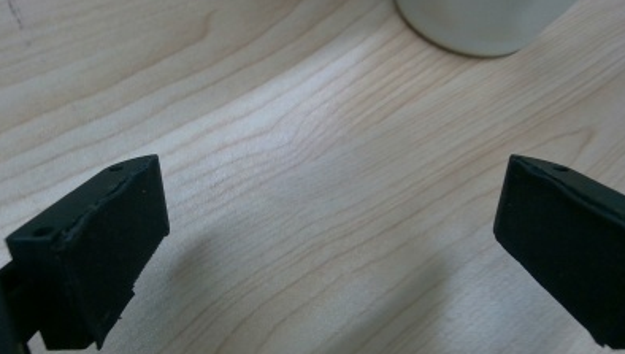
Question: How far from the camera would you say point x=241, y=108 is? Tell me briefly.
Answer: Around 5.1 inches.

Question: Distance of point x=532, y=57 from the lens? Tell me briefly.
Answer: About 6.2 inches from the camera.

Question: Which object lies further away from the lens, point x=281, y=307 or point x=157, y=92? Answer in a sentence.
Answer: The farther one is point x=157, y=92.

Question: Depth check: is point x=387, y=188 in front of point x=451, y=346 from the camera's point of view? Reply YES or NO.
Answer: NO

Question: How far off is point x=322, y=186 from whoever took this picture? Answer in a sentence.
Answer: It's 4.7 inches away.

